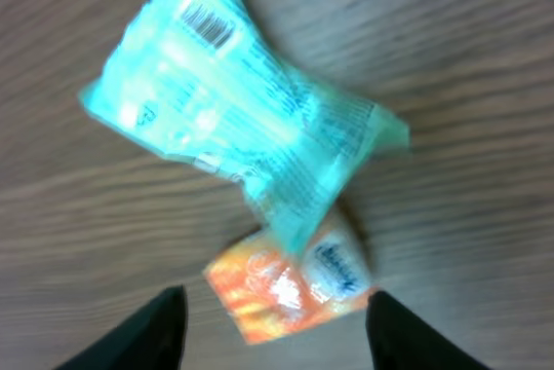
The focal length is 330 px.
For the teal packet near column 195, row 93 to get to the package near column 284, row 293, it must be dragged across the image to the right.
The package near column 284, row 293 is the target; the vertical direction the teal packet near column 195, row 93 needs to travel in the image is down.
